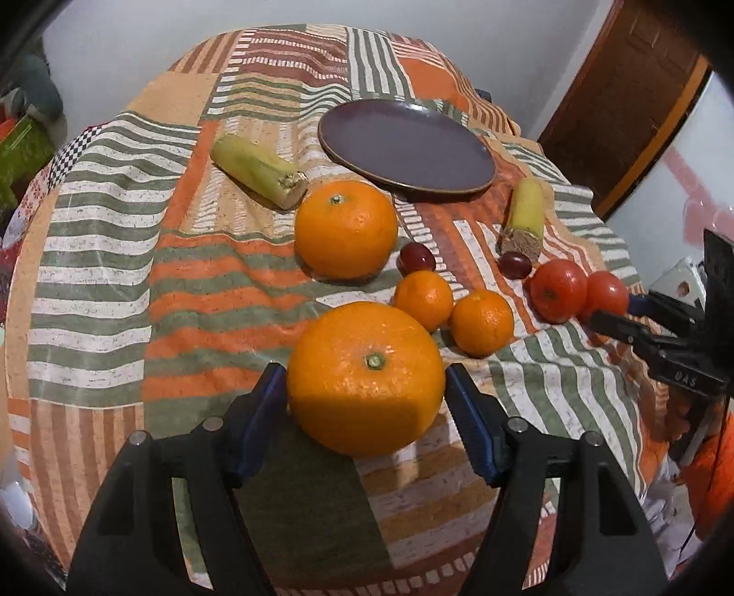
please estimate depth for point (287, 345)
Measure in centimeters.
13.7 cm

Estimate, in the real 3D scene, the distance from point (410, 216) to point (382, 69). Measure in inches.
14.8 in

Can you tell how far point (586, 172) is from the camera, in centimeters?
141.2 cm

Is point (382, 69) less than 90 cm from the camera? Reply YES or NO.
YES

